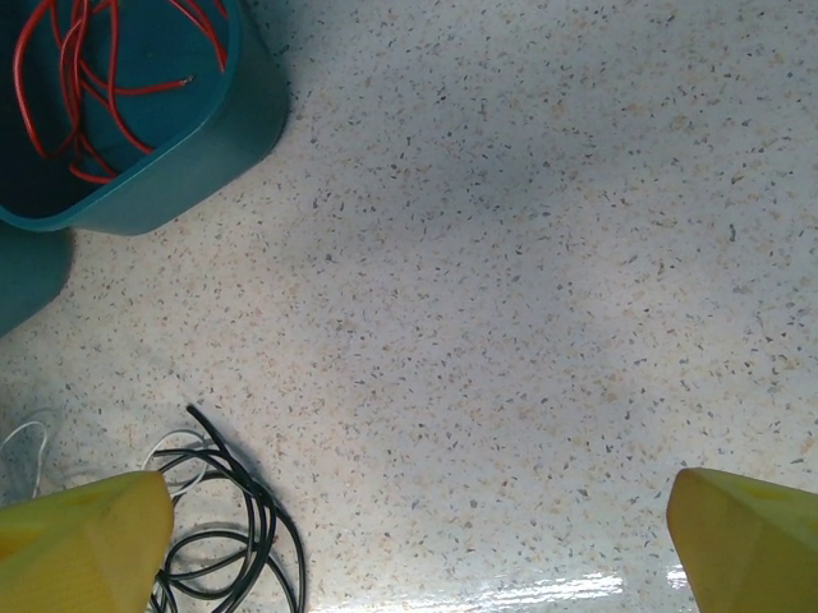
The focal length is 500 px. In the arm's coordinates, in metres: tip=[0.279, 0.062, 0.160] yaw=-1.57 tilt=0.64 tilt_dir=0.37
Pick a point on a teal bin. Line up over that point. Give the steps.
Teal bin: pixel (180, 153)
Spot straight below the gripper: (499, 426)
Offset right in the image ≈ -0.133 m
Offset up in the image ≈ 0.125 m
Image right, in the arm's axes = (cos(yaw), sin(yaw)) = (cos(-1.57), sin(-1.57)) = (0.001, -1.000)
Image up, in the arm's axes = (-sin(yaw), cos(yaw)) = (1.000, 0.001)
Move = offset right × image right + offset up × image up = -0.133 × (0.001, -1.000) + 0.125 × (1.000, 0.001) = (0.125, 0.133) m
New position = tip + move = (0.279, 0.062) + (0.125, 0.133) = (0.404, 0.195) m
Distance to move = √(0.125² + 0.133²) = 0.183 m
Lined up already (within 0.02 m)? 0.183 ≥ 0.02, so no
